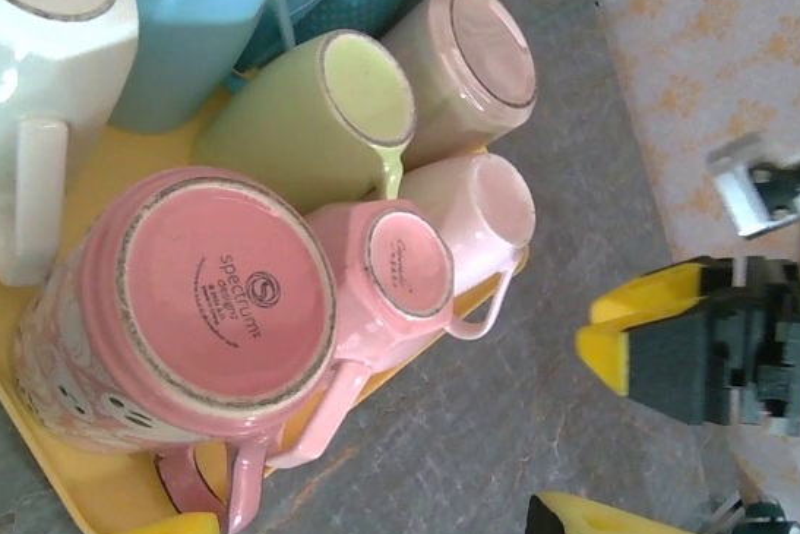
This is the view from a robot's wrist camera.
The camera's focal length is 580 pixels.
Input: If the screen darkens row by row starting at the top, which of the handle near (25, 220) or the light blue mug near (201, 5) goes dark first?
Output: The light blue mug.
Input: If this photo were printed on thin paper and held up to a light, would the light blue mug near (201, 5) look to the left or right of the handle when seen from the front?
Output: Right.
Input: If I exchange the positions of the pink mug near (182, 331) and the handle, which way does the pink mug near (182, 331) travel in this photo, left or right?
Output: Left.
Input: If you faced the camera, which of your ears, left or right, would be farther from the pink mug near (182, 331)?
Output: Left.
Input: Which way should a virtual pan shift the view, right or left, so that the light blue mug near (201, 5) drifts toward the centre?
Output: Left.
